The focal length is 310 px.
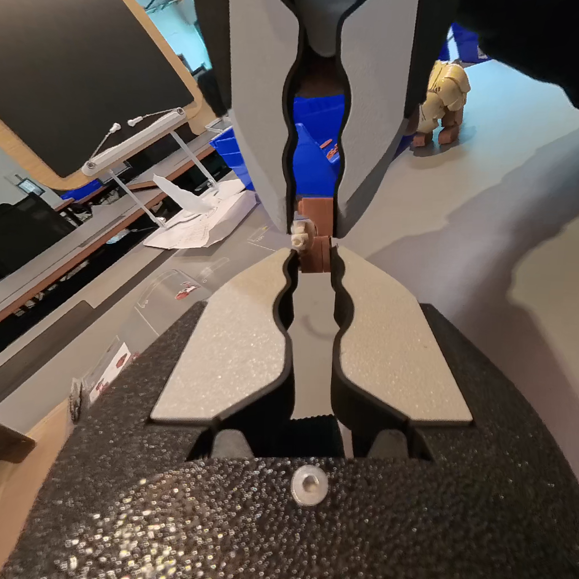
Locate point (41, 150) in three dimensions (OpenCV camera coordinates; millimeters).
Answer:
(-393, -226, 520)

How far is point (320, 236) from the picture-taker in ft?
0.428

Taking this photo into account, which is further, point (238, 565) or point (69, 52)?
point (69, 52)

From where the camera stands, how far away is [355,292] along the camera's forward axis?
0.097 meters

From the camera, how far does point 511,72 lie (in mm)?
414

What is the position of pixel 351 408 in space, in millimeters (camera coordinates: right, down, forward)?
(15, 27, 70)

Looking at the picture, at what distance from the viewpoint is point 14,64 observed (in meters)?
0.500

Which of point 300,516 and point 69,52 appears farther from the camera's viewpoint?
point 69,52

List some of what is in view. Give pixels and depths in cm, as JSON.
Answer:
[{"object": "grey counter", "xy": [541, 306], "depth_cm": 16.7}]

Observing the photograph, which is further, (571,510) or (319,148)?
(319,148)

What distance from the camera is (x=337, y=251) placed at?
0.389 ft

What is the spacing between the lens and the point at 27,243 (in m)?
2.291

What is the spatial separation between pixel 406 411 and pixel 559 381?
0.434ft

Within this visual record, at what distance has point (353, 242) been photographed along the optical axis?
0.994 feet

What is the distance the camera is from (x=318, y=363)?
0.719 ft

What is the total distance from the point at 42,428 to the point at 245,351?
1.151 feet

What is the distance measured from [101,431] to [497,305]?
205 millimetres

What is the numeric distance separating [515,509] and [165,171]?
2114mm
